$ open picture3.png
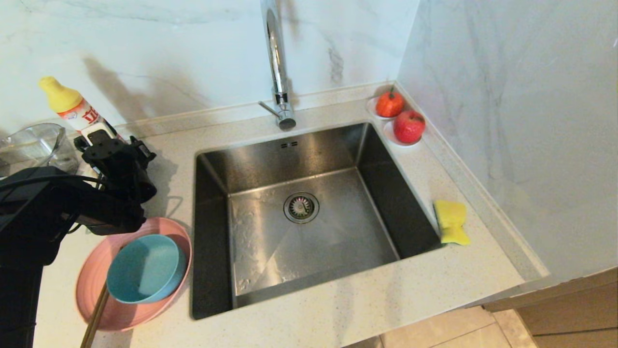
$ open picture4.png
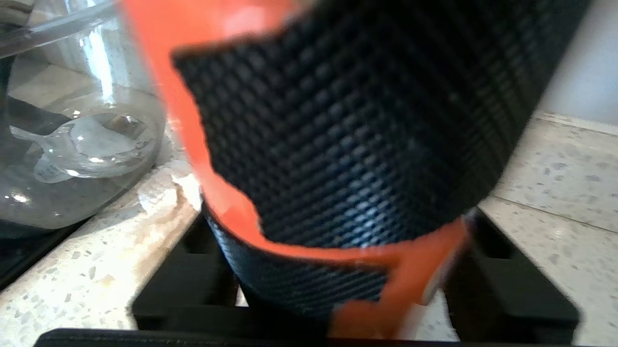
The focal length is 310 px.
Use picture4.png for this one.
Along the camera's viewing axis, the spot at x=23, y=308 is 127 millimetres out.
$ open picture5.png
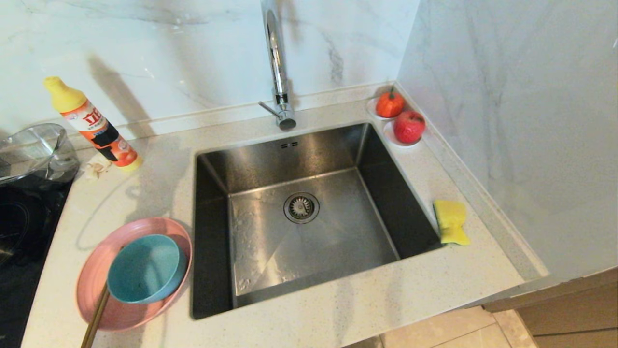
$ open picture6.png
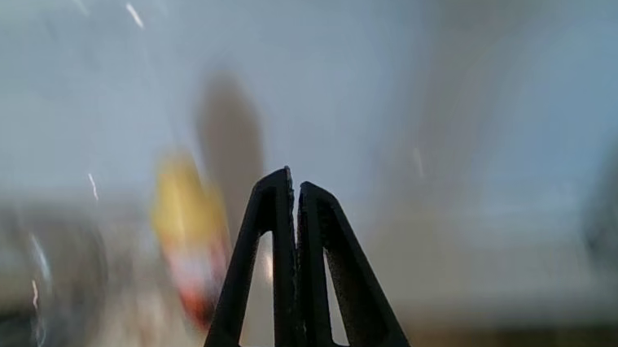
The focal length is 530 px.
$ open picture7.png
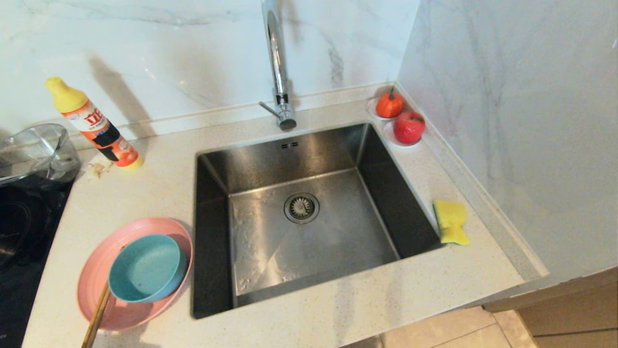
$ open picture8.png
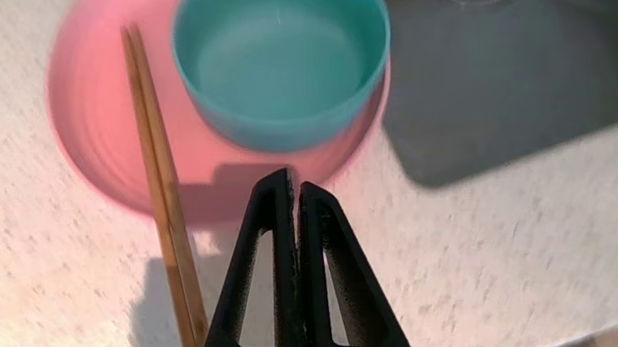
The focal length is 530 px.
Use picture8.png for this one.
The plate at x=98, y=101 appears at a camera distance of 317 millimetres.
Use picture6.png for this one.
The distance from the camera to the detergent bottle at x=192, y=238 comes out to 367 millimetres.
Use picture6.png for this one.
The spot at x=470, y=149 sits 522 millimetres from the camera.
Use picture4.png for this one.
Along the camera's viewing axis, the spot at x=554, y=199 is 172 millimetres out.
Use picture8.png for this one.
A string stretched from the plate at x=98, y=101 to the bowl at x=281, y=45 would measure 119 millimetres.
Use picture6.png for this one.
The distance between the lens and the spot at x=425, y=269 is 581 millimetres.
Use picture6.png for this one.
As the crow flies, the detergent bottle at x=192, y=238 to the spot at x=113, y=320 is 209 millimetres.
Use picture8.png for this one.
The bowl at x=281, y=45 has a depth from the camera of 338 millimetres.
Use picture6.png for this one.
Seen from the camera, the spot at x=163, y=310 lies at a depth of 513 millimetres.
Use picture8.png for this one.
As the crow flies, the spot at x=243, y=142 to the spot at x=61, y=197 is 121 millimetres.
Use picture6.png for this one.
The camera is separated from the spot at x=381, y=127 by 493 millimetres.
